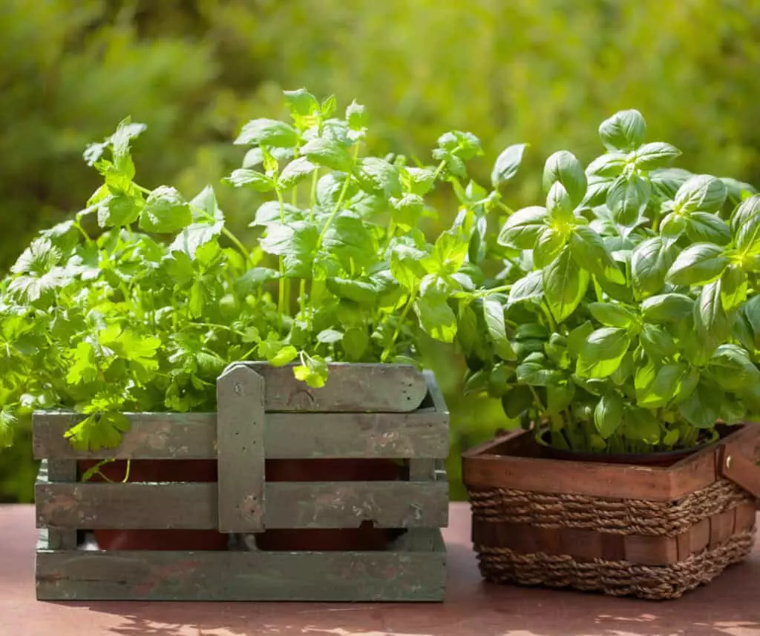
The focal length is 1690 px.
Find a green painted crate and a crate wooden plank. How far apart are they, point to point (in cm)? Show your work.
Green painted crate: pixel (252, 499), depth: about 123.4 cm
Crate wooden plank: pixel (205, 505), depth: about 123.9 cm
Offset across the image: about 3.5 cm
Depth offset = 123.9 - 123.4 = 0.5 cm
Straight-line distance = sqrt(offset across the image^2 + depth offset^2) = sqrt(3.5^2 + 0.5^2) = 3.5 cm
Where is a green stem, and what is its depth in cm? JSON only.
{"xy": [282, 281], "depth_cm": 127.9}
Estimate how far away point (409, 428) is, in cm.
123.6
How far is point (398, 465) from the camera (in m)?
1.308
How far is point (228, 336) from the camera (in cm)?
127.2
